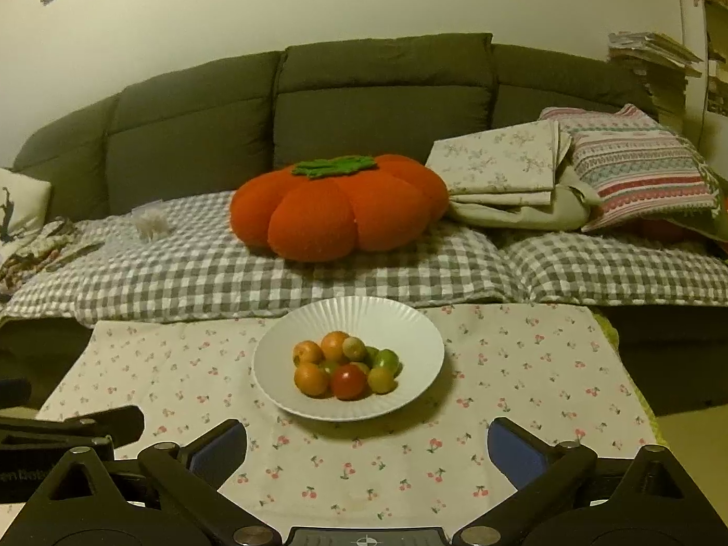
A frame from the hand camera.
Of the pair the white plate at (383, 322) and the yellow fruit at (310, 379), the one farther out is the white plate.
Of the big orange pumpkin cushion at (316, 210) and the dark red tomato at (348, 381), the shallower in depth is the dark red tomato.
The width across the yellow fruit at (310, 379) works out to 0.04 meters.
The true width of the dark red tomato at (348, 381) is 0.04 meters.
